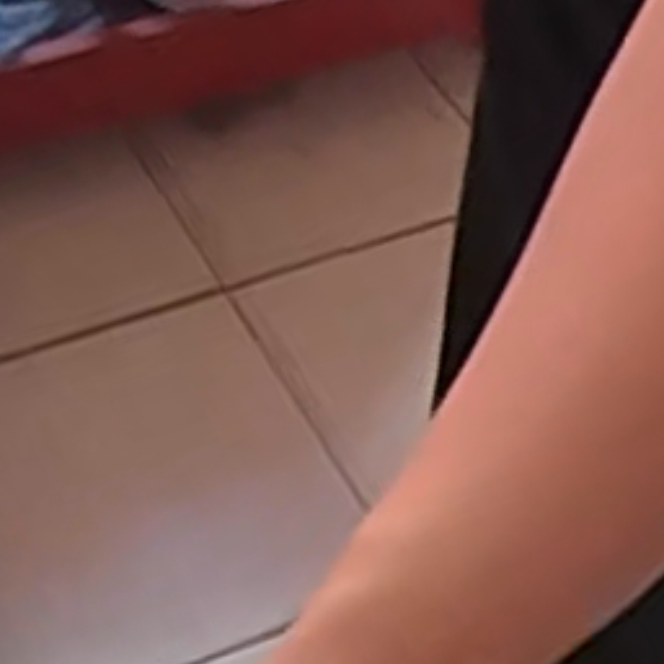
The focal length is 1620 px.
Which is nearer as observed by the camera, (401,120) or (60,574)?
(60,574)

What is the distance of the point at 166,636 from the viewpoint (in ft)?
2.373

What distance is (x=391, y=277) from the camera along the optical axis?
2.904 feet

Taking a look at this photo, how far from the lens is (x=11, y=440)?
778mm

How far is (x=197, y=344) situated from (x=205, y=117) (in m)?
0.131

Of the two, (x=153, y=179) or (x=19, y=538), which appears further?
(x=153, y=179)

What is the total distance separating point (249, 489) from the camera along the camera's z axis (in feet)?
2.585

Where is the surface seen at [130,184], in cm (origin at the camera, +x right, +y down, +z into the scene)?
(-10.8, -7.9, 86.4)

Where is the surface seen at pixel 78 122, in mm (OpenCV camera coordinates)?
(-131, -109, 834)

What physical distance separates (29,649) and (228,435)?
0.158 m

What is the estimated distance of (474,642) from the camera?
1.129ft

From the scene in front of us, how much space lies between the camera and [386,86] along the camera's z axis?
929mm

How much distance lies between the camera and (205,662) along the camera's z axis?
0.717m

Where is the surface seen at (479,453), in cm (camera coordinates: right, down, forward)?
(2.9, 2.4, 32.7)

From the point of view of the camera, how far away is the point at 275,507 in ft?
2.559

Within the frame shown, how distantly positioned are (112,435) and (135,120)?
0.176 meters

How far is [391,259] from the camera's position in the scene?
88.8cm

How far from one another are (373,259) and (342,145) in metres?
0.074

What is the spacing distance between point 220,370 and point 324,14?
0.195 m

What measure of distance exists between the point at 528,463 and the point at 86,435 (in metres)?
0.493

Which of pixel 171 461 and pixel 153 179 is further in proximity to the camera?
pixel 153 179
